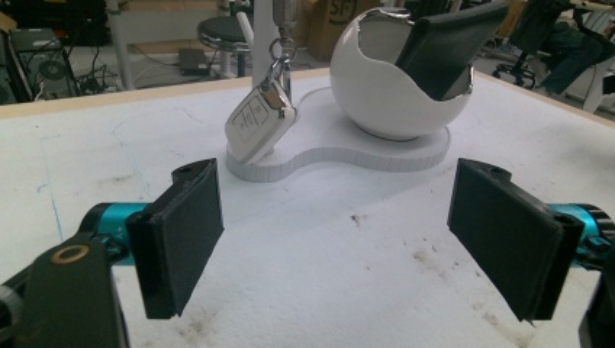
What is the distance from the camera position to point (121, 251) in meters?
0.071

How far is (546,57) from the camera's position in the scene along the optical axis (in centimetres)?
258.8

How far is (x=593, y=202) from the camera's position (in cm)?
29.6

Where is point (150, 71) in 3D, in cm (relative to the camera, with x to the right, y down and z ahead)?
(-103.4, -67.1, 205.4)

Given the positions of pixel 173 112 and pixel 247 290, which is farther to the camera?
pixel 173 112

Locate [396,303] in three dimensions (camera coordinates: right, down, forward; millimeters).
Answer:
(51, 74, 180)

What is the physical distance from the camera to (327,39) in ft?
8.249

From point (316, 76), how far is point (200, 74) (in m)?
1.846

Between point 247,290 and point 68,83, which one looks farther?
point 68,83

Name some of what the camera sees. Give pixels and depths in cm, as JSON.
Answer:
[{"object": "white key fob", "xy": [257, 126], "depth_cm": 22.4}, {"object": "white stand", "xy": [341, 150], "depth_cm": 28.5}, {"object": "glossy white bowl", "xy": [385, 94], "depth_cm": 25.9}, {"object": "white sheet", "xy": [312, 277], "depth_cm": 18.7}]

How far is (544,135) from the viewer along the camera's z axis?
0.410m

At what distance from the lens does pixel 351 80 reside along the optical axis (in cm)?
27.3

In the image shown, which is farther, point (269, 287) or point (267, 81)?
point (267, 81)

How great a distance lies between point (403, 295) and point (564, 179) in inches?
10.26

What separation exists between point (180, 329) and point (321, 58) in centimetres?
266.5

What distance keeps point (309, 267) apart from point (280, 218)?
45mm

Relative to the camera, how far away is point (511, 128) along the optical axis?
1.353 feet

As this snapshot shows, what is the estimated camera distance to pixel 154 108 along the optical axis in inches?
12.87
